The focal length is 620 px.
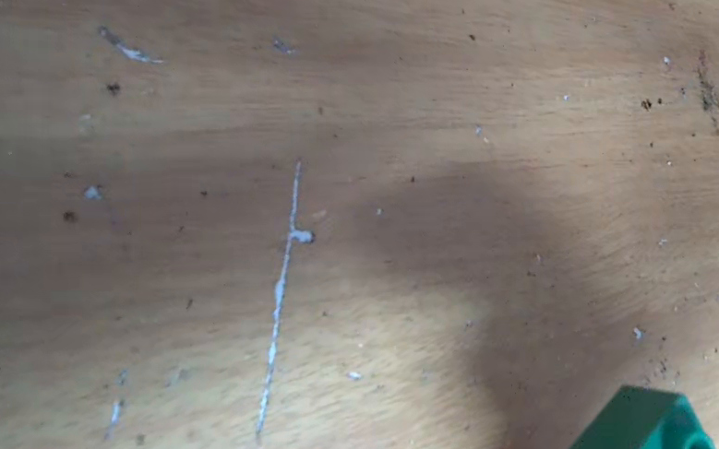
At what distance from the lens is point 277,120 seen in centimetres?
17.2

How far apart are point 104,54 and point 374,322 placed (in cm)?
8.6

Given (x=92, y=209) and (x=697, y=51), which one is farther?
(x=697, y=51)

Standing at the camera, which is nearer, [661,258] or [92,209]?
[92,209]

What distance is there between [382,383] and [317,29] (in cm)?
9.0

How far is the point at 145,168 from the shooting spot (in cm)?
16.3

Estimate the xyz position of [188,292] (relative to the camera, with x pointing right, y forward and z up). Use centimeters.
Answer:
(-3.5, 16.5, -1.4)

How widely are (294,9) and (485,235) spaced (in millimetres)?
80

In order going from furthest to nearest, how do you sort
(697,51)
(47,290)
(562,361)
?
(697,51)
(562,361)
(47,290)

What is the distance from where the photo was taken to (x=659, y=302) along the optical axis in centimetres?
20.8

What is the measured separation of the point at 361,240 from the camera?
0.177 meters

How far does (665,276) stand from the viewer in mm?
211

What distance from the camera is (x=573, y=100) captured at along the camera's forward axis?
203mm

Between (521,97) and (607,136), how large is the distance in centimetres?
3.8

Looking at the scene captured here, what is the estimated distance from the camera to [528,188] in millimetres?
194

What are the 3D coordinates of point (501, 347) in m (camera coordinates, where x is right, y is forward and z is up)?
(0.043, 0.187, -0.035)

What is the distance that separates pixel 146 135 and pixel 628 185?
14.6cm

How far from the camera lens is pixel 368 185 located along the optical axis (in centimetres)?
17.8

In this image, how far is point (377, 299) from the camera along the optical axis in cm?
17.8

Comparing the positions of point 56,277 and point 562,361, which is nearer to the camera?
point 56,277

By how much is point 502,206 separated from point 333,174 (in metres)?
0.052

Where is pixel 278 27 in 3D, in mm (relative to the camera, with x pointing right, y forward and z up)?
(-20, 174, 49)

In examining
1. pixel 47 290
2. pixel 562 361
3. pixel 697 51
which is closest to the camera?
pixel 47 290
